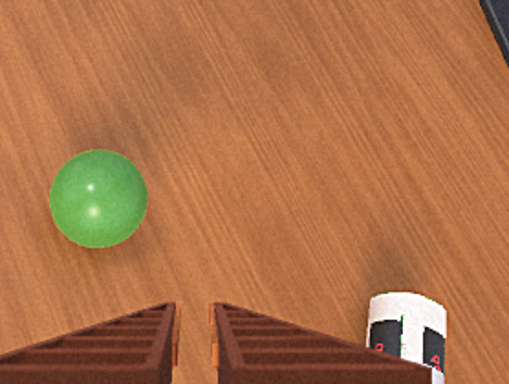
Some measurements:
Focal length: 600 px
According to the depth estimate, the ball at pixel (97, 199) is 8.8 inches from the camera.
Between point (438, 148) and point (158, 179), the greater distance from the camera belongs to point (438, 148).
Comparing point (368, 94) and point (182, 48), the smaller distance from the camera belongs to point (182, 48).
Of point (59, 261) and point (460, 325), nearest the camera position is point (59, 261).
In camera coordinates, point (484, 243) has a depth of 14.0 inches.
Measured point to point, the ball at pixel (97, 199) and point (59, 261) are 1.6 inches apart.
